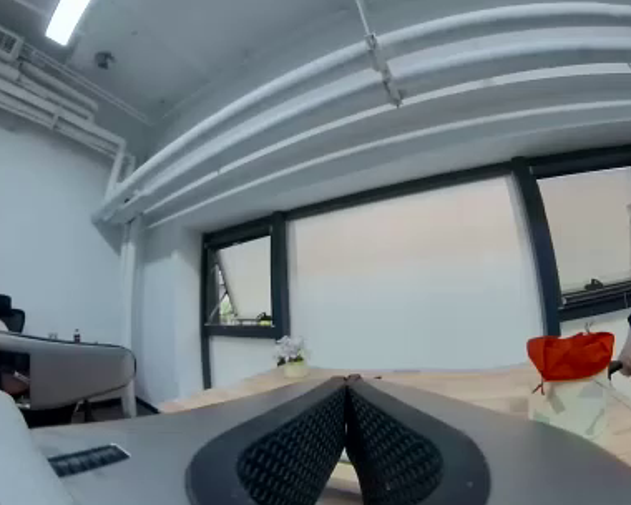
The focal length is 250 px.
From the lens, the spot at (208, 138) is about 128.6cm away.
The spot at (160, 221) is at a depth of 230.9cm.
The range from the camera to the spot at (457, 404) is 7.8cm.
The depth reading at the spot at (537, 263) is 99.9cm.
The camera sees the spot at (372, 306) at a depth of 149.4cm.
